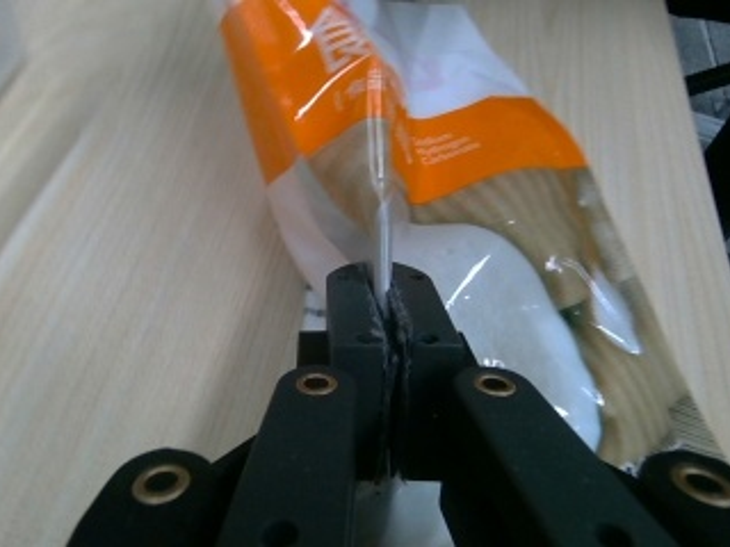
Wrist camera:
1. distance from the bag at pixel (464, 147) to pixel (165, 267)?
10.1 cm.
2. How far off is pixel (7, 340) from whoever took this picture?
11.7 cm.
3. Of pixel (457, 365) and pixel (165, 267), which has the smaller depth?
Pixel (457, 365).
